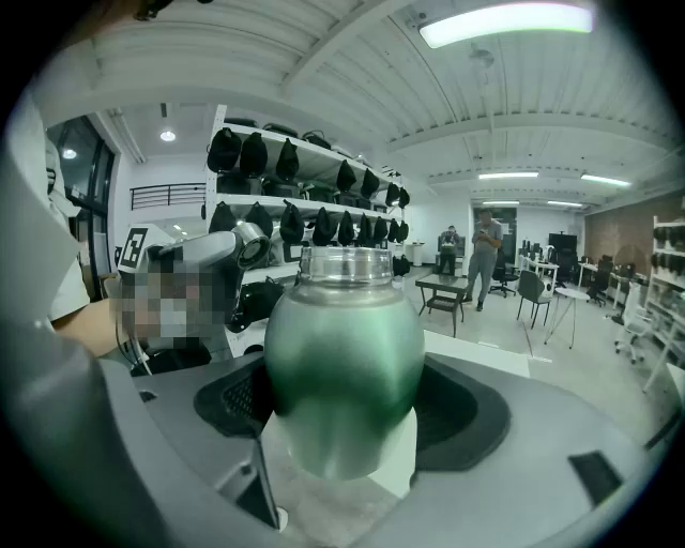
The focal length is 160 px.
| green travel cup pixel | [343, 359] |
| camera range to the spot at pixel [459, 252] | 4.14 metres |
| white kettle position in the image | white kettle not visible |
